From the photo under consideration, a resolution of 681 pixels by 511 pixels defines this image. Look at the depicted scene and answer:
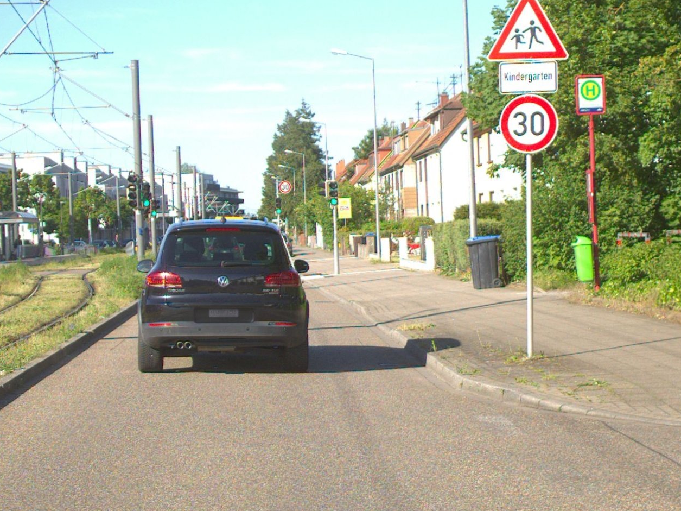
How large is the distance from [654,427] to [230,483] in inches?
173

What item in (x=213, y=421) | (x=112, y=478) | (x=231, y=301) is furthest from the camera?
(x=231, y=301)

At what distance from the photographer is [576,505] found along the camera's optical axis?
1043 cm

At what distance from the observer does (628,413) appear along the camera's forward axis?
587 inches

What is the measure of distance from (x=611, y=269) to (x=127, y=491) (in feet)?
64.8

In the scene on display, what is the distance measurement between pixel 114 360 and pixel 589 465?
1099 cm

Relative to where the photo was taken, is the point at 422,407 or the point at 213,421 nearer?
the point at 213,421

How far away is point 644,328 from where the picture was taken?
74.7ft

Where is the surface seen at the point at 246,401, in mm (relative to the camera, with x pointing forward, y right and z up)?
(16778, -848, -1303)

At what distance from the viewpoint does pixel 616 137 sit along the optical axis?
35.1 m

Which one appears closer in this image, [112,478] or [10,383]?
[112,478]

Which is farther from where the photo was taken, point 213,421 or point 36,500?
point 213,421

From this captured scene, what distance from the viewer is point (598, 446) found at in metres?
13.1

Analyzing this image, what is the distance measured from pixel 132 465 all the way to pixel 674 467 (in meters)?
3.52

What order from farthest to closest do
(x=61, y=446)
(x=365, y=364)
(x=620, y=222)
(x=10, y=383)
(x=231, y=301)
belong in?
1. (x=620, y=222)
2. (x=365, y=364)
3. (x=231, y=301)
4. (x=10, y=383)
5. (x=61, y=446)

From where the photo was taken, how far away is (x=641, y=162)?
1425 inches

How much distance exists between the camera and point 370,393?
57.1ft

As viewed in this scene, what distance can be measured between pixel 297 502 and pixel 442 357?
1027cm

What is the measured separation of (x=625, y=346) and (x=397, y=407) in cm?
500

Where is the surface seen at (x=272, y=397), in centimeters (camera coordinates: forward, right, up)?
(1723, -63, -131)

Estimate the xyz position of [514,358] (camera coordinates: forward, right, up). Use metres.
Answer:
(19.79, 1.84, -1.09)

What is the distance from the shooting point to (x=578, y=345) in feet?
69.0

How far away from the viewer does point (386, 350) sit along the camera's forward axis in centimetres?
2376
